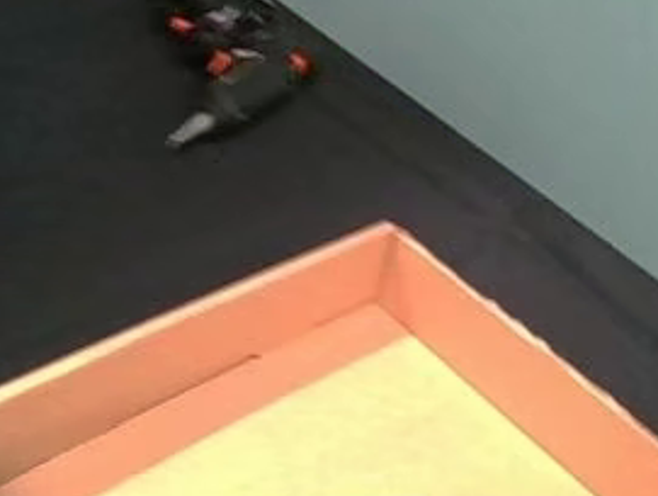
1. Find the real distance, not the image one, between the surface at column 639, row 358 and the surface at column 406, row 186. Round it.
14 cm
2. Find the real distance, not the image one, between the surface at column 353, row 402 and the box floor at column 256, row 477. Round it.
5 cm
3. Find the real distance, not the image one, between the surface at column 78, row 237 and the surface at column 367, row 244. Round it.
13 cm
